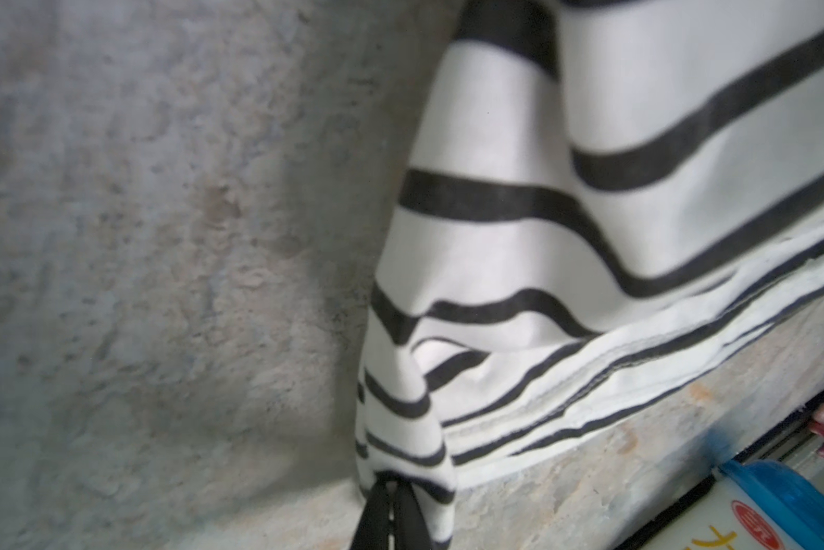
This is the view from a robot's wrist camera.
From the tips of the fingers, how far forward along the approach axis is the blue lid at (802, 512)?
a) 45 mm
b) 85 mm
a) 45 mm
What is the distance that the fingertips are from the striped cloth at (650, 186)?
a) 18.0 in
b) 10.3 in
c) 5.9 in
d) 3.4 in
d) 3.4 in
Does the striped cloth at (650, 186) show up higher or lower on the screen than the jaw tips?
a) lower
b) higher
b) higher
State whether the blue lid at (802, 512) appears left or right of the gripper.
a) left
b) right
b) right
